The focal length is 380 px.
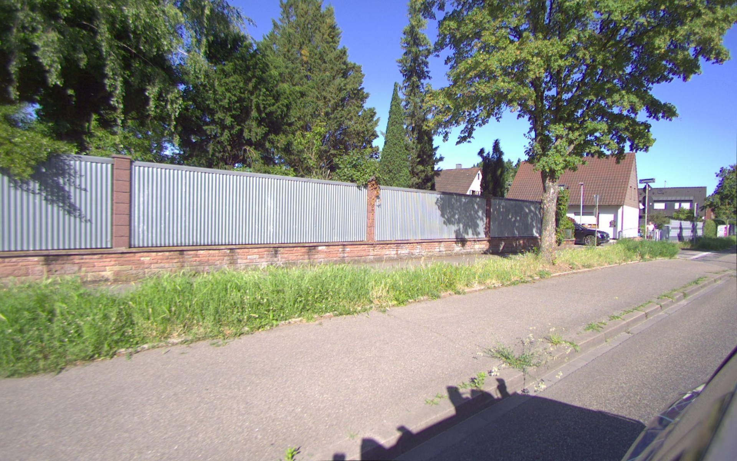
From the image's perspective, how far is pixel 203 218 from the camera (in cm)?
802

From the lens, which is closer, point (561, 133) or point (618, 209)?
point (561, 133)

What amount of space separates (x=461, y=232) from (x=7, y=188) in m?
12.1

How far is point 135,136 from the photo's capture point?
2458 cm

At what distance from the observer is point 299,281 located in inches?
243

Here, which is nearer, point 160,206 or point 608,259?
point 160,206

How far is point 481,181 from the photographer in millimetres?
16713

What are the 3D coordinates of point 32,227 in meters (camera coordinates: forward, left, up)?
(6.27, 5.45, -0.02)

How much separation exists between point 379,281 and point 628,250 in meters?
13.6

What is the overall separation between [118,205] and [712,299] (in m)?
12.1

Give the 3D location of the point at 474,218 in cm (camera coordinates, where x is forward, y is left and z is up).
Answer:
(1439, -420, 27)

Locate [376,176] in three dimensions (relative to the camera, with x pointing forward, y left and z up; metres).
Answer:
(11.06, -0.37, 1.39)

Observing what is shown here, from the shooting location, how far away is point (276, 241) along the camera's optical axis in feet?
30.0

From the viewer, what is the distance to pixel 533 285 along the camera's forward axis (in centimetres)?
821

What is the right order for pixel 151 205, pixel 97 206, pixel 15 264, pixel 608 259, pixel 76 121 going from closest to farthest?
pixel 15 264 → pixel 97 206 → pixel 151 205 → pixel 76 121 → pixel 608 259

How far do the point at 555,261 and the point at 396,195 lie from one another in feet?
15.8

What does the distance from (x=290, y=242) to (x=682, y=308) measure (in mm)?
8131

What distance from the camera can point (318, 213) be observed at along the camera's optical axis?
32.3ft

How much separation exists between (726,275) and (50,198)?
676 inches

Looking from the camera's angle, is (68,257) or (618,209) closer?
(68,257)

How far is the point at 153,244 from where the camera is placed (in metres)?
7.44

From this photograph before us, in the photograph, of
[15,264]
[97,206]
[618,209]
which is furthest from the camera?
[618,209]

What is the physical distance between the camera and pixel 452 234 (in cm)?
1355
